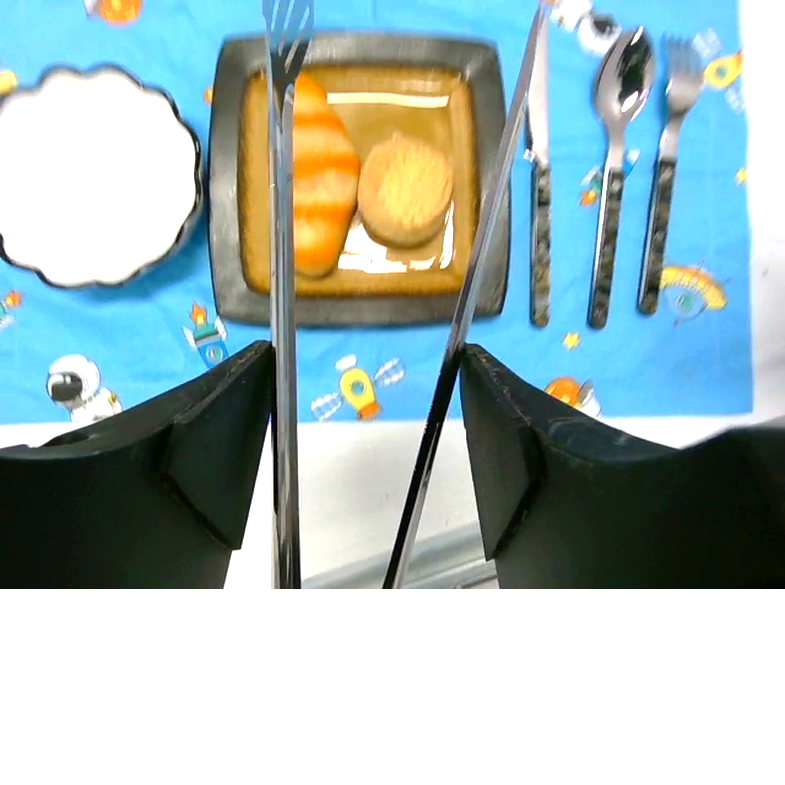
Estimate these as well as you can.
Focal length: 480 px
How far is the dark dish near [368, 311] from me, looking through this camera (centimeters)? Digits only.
32.4
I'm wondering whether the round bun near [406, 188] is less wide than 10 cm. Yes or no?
yes
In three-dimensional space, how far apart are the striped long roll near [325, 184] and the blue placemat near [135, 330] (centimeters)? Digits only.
16.7
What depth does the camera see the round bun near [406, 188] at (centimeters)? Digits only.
30.1
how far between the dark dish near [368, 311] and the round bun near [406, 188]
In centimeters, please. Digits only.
8.4
